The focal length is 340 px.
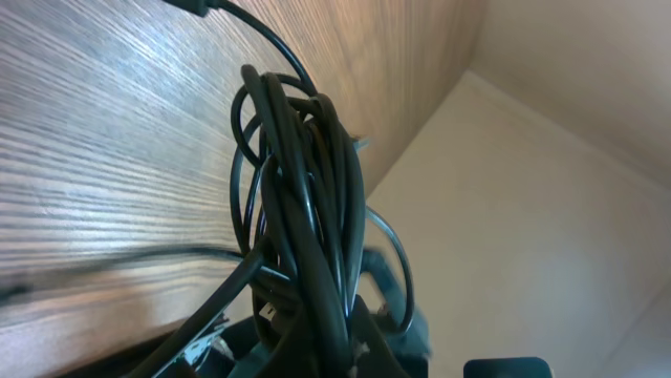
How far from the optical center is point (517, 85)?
31.83 inches

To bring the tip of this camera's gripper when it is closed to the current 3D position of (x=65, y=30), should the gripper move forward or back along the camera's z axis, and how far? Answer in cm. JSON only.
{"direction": "forward", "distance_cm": 5.1}

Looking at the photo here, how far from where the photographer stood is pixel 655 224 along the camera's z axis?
2.516ft

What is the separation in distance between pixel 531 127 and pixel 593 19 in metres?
0.34

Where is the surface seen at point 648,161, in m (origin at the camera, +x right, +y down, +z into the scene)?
(0.688, -0.064, 0.741)

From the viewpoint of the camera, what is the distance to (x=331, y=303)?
70 millimetres

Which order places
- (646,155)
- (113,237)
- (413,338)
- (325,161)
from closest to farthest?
(325,161) < (413,338) < (113,237) < (646,155)

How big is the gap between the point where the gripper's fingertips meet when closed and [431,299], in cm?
82.9

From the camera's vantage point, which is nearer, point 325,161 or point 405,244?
point 325,161

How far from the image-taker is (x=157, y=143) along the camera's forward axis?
0.23 metres

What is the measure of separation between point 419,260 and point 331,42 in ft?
2.21

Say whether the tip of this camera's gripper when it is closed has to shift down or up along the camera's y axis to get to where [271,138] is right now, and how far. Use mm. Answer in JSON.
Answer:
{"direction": "up", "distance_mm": 47}

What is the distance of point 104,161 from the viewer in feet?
0.67

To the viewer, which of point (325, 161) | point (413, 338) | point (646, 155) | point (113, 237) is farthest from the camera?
point (646, 155)

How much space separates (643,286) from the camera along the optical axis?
2.486 feet

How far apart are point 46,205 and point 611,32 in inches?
29.33

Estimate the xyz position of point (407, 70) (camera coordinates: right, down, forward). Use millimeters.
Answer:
(109, -183, 522)

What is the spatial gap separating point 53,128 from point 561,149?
96.0cm

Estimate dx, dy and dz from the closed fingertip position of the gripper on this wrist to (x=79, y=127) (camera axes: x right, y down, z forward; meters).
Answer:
(-0.135, -0.067, 0.082)

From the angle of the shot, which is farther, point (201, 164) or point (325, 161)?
point (201, 164)

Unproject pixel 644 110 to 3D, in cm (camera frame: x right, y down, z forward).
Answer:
(58.0, -14.9, 63.4)

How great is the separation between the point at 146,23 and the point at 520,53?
2.462 ft

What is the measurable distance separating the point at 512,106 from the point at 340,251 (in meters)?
0.93

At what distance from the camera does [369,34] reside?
14.17 inches

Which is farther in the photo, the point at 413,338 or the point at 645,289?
the point at 645,289

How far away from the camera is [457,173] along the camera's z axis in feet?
2.86

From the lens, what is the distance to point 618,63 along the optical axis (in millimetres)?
581
